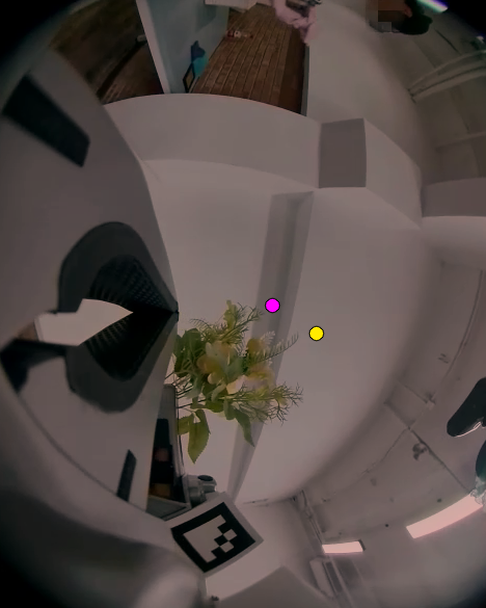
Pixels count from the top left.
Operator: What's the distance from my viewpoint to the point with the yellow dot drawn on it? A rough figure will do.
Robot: 869 mm
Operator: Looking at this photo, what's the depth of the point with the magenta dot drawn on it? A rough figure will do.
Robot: 940 mm
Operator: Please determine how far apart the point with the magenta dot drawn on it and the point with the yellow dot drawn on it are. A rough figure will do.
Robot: 315 mm
